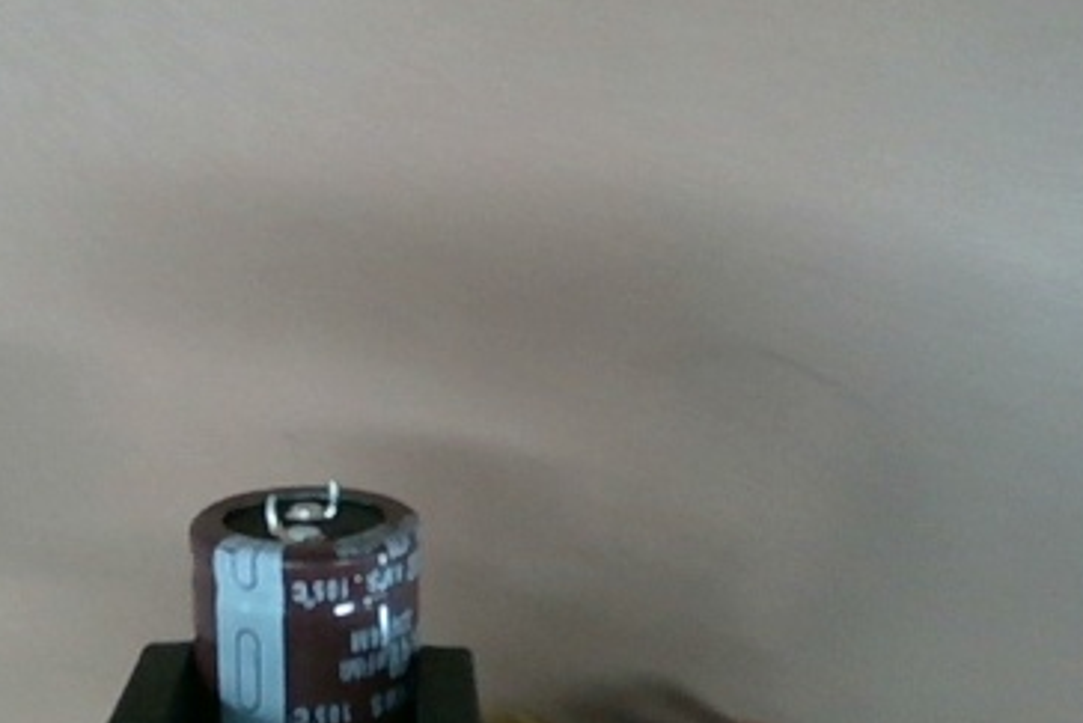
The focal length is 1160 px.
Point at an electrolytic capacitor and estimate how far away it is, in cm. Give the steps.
Position in the image: (301, 569)
Edges: (218, 695), (411, 687)
Apparent size = √((411 - 218)² + (695 - 687)²) = 193 px
Actual size ≈ 2.5 cm
Distance = focal length × actual size / apparent size = 1160 × 2.5 / 193 = 15.0 cm
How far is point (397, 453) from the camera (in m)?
0.24
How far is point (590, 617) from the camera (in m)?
0.25
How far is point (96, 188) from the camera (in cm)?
23.2
